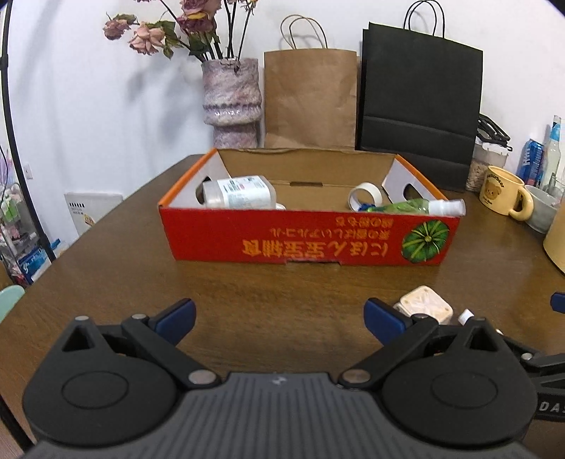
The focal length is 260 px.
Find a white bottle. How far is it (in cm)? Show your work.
Position in the image: (240, 192)
Edges: (203, 192), (275, 192)
Apparent size = 275 - 203 = 72 px
Physical size ≈ 8.8 cm
Depth = focal length * physical size / apparent size = 260 * 8.8 / 72 = 31.8 cm
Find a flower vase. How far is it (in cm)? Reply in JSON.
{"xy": [231, 102], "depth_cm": 48.4}
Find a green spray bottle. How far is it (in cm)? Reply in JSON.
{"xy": [413, 207], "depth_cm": 27.4}
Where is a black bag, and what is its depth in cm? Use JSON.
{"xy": [420, 102], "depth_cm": 41.8}
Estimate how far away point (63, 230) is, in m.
1.058
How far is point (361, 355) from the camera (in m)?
0.193
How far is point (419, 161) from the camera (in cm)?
47.7
